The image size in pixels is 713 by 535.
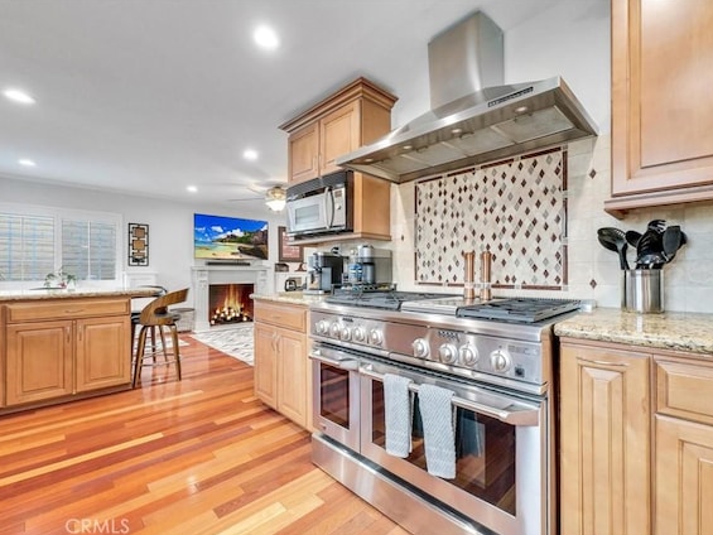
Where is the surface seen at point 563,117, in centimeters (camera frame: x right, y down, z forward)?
(89, -64, 145)

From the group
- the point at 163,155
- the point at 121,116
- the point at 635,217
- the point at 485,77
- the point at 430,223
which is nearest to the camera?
the point at 635,217

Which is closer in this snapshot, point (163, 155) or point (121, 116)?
point (121, 116)

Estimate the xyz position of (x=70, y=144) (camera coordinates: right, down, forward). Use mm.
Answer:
(-2935, -1265, 3729)

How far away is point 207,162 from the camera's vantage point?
4234 mm

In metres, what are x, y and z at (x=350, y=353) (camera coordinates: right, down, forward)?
(-0.03, 0.44, 1.76)

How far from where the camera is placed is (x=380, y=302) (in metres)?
1.69

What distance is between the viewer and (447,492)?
4.31 ft

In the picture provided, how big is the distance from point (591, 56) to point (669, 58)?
0.60 metres

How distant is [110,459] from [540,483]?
2.25 meters

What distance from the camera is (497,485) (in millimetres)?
1193

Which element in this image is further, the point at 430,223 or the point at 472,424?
the point at 430,223

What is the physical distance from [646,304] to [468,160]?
1.15 metres

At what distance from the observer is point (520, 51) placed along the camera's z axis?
1.83 metres

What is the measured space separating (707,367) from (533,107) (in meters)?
1.06

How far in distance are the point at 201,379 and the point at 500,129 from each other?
3.38 m

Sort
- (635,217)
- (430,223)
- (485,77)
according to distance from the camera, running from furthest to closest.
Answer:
(430,223)
(485,77)
(635,217)

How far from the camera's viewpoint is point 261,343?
2.62 meters

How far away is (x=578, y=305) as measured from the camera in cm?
147

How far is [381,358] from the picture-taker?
159cm

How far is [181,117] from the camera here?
304 cm

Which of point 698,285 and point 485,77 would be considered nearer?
point 698,285

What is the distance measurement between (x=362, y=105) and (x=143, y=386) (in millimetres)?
3115
